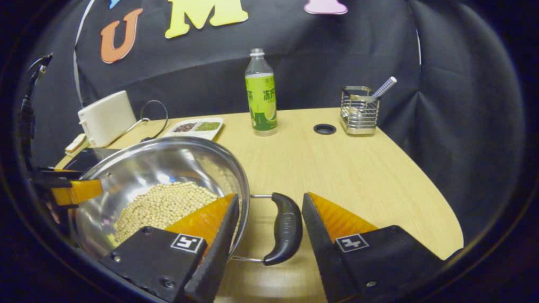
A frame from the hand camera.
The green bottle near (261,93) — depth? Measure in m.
0.345

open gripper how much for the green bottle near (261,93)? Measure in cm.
6.0

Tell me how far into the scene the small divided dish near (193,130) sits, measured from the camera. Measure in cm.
42.4

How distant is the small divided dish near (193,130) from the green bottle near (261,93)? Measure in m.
0.218

